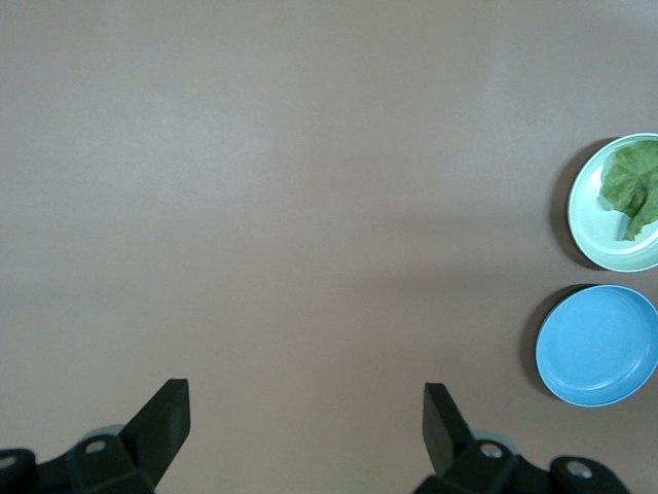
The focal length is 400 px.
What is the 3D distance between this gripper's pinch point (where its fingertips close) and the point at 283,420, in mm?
501

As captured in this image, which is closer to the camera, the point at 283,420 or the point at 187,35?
the point at 187,35

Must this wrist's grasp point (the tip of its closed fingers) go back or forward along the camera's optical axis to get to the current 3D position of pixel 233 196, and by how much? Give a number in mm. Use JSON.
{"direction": "forward", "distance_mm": 397}

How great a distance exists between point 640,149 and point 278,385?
24.63 inches

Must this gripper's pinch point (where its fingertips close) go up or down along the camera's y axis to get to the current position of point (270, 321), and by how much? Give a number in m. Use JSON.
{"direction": "down", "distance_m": 0.042}

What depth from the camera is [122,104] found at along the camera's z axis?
0.54m

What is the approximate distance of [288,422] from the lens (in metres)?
0.62

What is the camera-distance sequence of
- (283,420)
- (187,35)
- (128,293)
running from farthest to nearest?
(283,420)
(128,293)
(187,35)

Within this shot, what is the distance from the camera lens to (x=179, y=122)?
0.54m

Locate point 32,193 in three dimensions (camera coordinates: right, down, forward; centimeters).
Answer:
(-41.6, -8.0, 54.8)

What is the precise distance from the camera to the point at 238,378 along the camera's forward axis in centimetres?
60.4

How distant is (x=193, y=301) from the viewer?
1.911ft

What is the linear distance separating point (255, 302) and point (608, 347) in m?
0.55

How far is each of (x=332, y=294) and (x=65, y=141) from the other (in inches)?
16.78

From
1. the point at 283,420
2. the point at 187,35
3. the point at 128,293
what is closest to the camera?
the point at 187,35

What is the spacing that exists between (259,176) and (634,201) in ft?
1.78

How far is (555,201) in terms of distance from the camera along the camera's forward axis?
58.3 cm

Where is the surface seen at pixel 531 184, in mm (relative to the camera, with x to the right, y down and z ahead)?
(290, -97, 577)

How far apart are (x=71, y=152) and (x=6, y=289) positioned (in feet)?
0.73

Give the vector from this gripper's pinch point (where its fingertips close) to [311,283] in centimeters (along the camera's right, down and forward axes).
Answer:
(-2.1, -1.5, 42.1)

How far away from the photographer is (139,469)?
115 millimetres

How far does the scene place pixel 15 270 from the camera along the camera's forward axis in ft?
1.85

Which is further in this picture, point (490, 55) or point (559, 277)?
point (559, 277)

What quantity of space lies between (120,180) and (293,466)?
506mm

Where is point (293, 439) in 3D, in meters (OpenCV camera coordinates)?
(-0.061, 0.296, 0.625)

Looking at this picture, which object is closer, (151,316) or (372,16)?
(372,16)

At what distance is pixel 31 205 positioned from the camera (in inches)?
21.66
